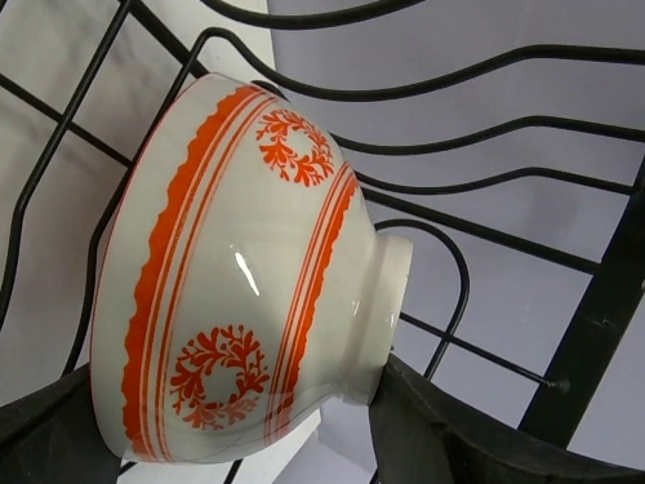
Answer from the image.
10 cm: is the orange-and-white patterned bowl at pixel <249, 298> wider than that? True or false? false
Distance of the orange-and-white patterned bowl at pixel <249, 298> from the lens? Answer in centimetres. 9.4 cm
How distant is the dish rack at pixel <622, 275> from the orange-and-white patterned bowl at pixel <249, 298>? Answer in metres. 0.135 m
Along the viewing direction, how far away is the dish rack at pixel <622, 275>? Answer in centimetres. 16.1 cm
